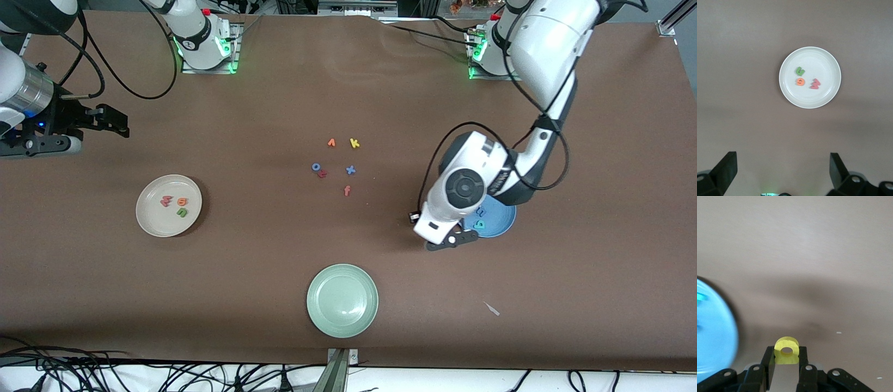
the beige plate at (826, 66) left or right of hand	Right.
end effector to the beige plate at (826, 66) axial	14.2 inches.
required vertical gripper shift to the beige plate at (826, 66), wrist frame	4.9 inches up.
